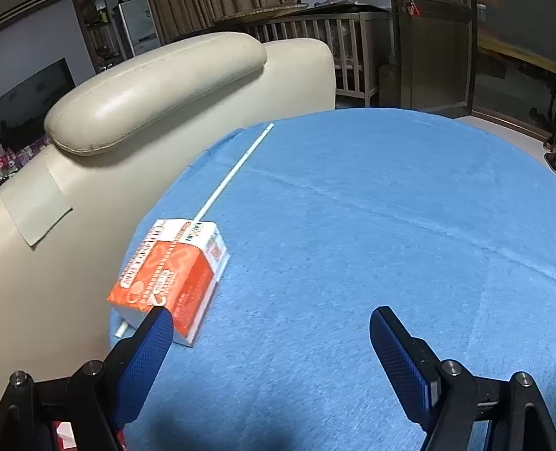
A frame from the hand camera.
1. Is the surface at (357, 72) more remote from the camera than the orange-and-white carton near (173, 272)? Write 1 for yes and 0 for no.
1
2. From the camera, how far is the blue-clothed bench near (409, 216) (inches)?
15.1 in
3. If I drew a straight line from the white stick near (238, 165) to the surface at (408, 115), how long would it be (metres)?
0.455 m
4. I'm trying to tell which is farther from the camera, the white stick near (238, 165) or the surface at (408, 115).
the surface at (408, 115)
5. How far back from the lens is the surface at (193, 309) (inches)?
11.3 in
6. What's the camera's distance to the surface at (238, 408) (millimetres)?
231 mm
